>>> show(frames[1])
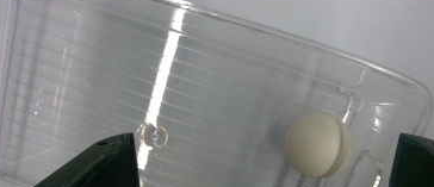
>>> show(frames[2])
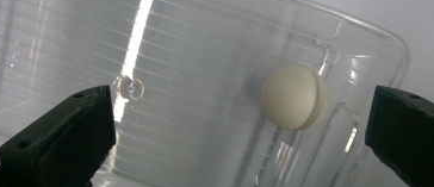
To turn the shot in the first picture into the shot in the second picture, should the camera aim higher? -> no
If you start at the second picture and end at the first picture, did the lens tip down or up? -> up
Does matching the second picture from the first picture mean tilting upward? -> no
